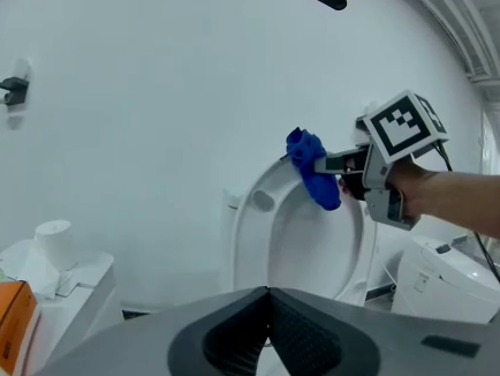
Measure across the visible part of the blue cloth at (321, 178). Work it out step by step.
Real span ≈ 15.6 cm
Endpoints: (294, 130), (337, 207)
Apparent span = √((337 - 294)² + (207 - 130)²) = 88 px
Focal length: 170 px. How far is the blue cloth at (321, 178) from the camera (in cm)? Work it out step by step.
Distance = focal length × real span / apparent span = 170 × 15.6 / 88 = 30.1 cm
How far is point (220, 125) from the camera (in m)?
0.598
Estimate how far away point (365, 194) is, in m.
0.218
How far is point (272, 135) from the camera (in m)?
0.653
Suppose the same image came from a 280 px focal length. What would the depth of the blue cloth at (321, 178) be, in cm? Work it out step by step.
Distance = focal length × real span / apparent span = 280 × 15.6 / 88 = 49.6 cm
